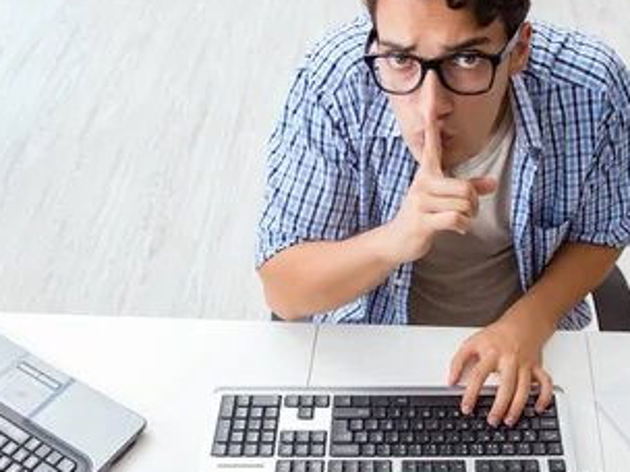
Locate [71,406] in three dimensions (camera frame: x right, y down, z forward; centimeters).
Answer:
(-31, 22, 110)

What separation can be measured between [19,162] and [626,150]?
2.12 metres

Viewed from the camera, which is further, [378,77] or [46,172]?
[46,172]

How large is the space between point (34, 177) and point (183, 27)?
963 mm

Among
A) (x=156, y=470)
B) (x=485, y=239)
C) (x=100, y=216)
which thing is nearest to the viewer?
(x=156, y=470)

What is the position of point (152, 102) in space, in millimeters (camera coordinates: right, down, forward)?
(-565, -469, 3005)

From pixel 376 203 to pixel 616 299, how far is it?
0.44 metres

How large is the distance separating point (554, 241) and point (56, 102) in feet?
7.29

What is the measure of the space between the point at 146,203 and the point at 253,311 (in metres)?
0.58

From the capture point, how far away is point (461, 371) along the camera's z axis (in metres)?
1.09

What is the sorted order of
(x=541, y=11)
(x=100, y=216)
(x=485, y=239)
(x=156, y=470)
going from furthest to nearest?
(x=541, y=11)
(x=100, y=216)
(x=485, y=239)
(x=156, y=470)

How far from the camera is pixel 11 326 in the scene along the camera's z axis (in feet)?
4.04

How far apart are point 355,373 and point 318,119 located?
37 centimetres

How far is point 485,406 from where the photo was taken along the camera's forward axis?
41.1 inches

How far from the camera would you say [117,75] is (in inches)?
124

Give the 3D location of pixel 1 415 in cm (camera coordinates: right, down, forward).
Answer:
(-39, 23, 108)

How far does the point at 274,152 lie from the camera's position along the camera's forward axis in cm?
126

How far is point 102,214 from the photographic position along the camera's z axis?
8.54ft

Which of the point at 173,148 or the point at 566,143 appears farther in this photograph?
the point at 173,148

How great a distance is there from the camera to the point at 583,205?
1.27m

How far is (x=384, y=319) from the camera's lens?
1403mm

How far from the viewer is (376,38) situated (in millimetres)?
1024

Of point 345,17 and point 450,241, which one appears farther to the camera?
point 345,17
